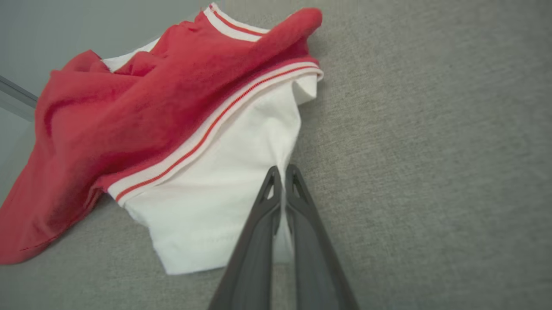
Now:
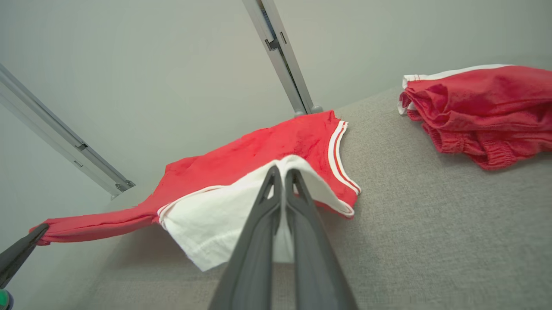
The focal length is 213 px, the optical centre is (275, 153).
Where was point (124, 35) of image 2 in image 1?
out of view
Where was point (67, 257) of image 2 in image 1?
out of view
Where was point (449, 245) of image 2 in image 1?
[497, 51]
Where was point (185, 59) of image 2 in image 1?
out of view
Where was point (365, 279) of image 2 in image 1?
[372, 116]
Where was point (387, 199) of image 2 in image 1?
[397, 16]
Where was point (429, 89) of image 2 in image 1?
out of view
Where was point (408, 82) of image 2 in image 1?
out of view
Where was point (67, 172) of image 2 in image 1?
out of view
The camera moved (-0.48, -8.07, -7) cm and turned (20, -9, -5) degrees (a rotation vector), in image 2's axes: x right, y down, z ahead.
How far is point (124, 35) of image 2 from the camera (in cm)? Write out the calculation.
Match in image 1: out of view, so can't triangulate
Depth ≈ 68.5 cm
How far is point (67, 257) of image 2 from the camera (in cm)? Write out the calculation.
Match in image 1: out of view, so can't triangulate
Depth ≈ 45.5 cm
